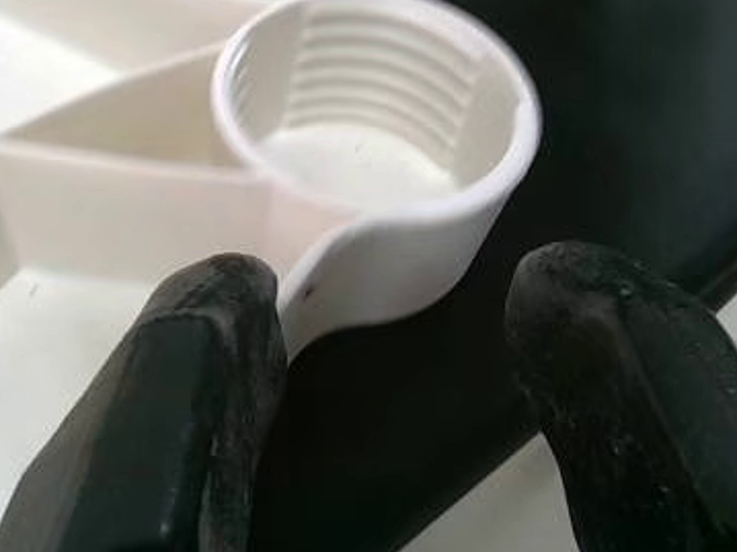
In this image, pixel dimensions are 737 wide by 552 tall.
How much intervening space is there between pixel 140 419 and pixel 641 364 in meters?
0.041

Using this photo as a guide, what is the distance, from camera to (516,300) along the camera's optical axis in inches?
4.10

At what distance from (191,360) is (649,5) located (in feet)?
0.679

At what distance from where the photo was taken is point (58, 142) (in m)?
0.142

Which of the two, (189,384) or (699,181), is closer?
(189,384)

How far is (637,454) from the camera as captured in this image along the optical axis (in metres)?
0.070

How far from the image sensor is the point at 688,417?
6.5 centimetres

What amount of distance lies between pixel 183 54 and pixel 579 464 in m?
0.121

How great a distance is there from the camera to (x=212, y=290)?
0.084 metres

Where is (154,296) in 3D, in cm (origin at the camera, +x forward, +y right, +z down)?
(8.7, -2.2, 0.2)

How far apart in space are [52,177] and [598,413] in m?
0.097

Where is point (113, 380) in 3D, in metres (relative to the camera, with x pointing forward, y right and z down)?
(0.069, -0.021, 0.009)

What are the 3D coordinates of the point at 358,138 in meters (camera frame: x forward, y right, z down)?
(0.166, -0.002, -0.028)

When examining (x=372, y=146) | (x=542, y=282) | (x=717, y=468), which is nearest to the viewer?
(x=717, y=468)

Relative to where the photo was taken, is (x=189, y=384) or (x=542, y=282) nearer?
(x=189, y=384)

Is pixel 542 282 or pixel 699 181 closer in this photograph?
pixel 542 282

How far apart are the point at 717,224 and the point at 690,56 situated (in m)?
0.059

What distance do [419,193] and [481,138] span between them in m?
0.016

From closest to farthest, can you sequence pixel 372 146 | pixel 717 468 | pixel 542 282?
pixel 717 468 → pixel 542 282 → pixel 372 146

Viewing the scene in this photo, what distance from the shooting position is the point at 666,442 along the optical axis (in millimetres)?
65

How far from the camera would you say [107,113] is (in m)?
0.145

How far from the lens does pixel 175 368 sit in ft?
0.226

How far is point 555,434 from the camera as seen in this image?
93 millimetres
